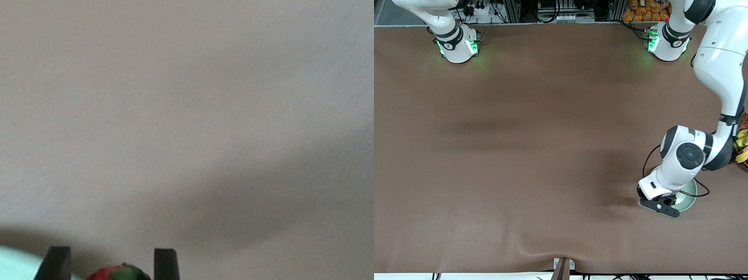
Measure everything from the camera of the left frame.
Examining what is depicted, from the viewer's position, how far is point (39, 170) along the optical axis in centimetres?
24.4

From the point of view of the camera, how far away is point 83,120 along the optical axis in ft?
0.80

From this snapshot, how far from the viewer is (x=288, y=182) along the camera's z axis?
24.5 centimetres

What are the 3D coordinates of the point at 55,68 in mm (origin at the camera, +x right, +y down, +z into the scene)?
(-69, -38, 244)

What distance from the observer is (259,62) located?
0.24 metres

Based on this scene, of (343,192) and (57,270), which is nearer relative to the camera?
(57,270)

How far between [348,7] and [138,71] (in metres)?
0.11

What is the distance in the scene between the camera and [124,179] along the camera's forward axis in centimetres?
24.4

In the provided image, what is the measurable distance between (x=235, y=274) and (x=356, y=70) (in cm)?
11.8

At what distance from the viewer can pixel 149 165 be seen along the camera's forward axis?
24.4 centimetres

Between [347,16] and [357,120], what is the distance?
0.171 ft

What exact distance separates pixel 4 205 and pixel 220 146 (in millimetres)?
116

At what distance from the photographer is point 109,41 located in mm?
245

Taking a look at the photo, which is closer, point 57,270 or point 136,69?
point 57,270

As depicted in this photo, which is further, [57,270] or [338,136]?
[338,136]

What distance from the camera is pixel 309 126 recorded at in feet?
0.80

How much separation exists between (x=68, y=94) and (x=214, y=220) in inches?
3.87

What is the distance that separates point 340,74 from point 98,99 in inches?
4.82

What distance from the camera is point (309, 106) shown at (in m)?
0.24

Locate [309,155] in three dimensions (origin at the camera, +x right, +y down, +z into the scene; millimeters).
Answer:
(60, 7, 245)

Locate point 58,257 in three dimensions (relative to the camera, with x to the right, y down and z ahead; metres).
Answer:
(-0.041, 0.037, 0.151)
